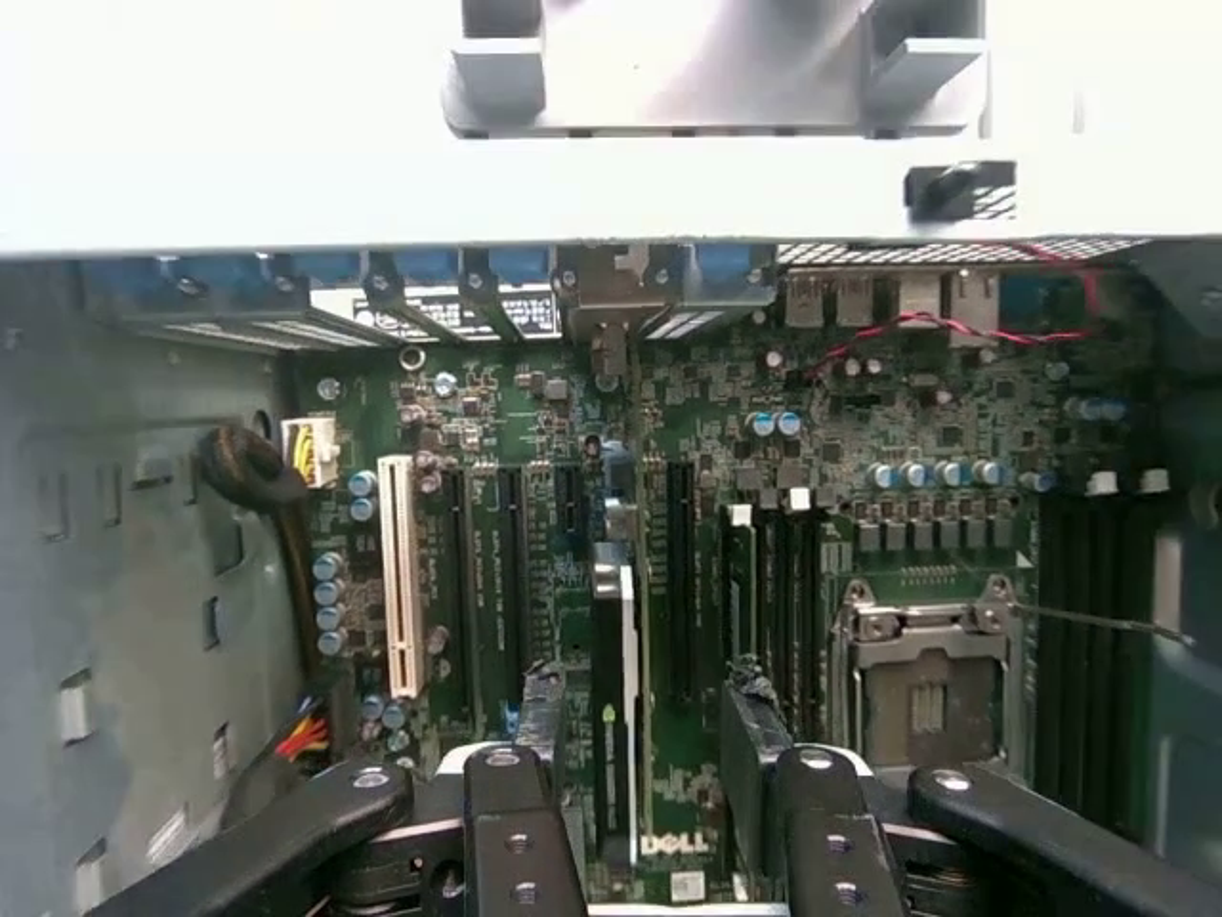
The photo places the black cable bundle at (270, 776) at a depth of 0.22 metres.
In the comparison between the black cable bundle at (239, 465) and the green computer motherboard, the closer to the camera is the black cable bundle.
